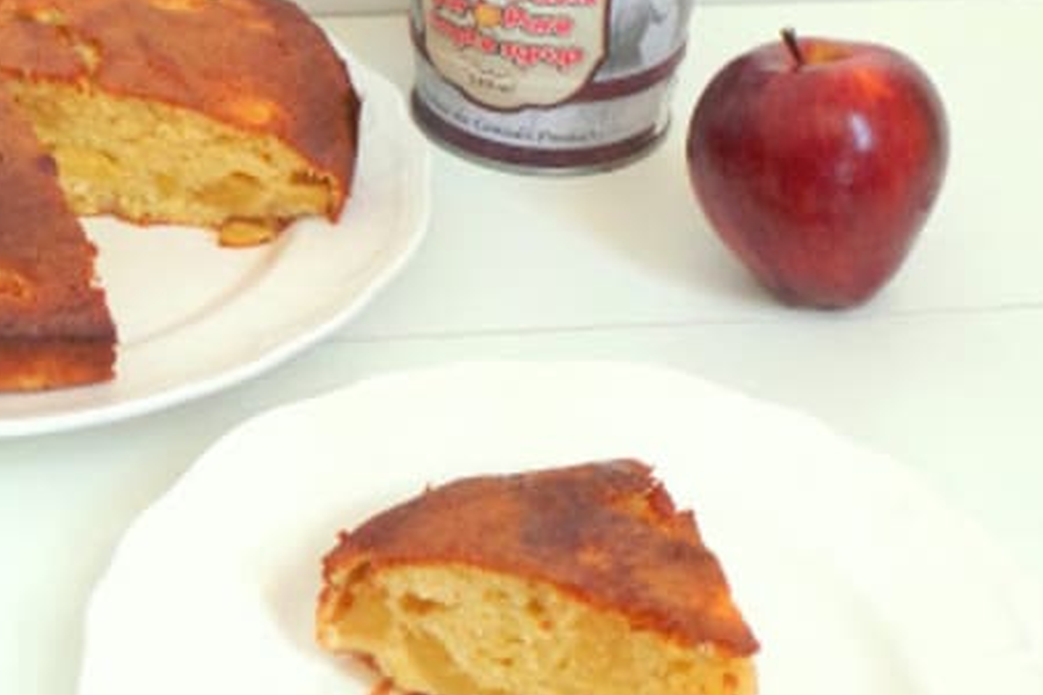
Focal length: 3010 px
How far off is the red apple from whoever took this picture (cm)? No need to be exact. Approx. 81 cm.
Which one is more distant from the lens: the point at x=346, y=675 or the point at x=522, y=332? The point at x=522, y=332.
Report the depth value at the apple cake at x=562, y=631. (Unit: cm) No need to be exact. Approx. 69 cm.
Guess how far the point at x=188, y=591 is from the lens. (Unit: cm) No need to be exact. Approx. 71 cm.
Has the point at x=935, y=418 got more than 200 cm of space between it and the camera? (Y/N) N.
